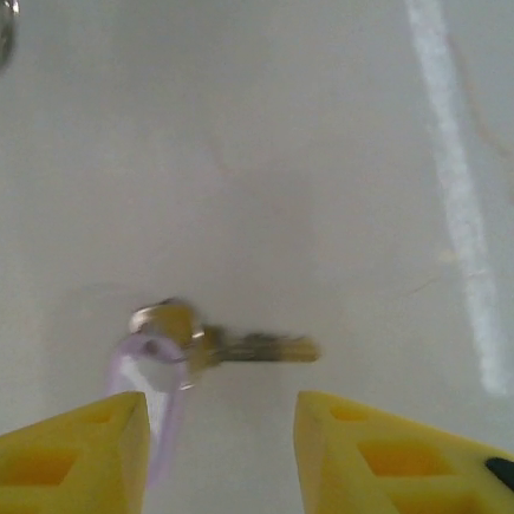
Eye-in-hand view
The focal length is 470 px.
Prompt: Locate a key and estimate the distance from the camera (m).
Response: [214, 340], 0.131 m

